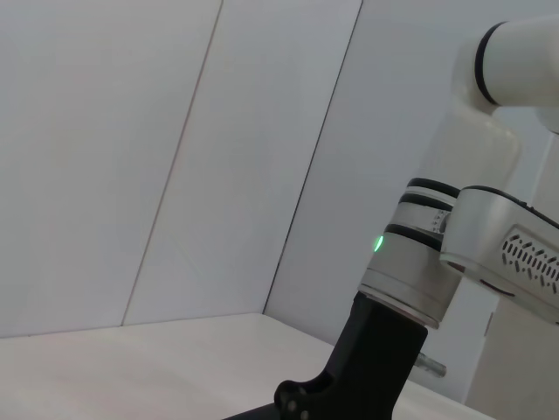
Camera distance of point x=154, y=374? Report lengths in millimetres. 591 mm
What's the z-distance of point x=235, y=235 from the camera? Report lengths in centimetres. 86.4 cm
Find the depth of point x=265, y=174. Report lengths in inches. 35.1 in
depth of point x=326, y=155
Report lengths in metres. 1.011 m
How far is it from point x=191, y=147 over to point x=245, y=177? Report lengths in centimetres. 14.9 cm
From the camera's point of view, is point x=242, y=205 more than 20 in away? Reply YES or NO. YES
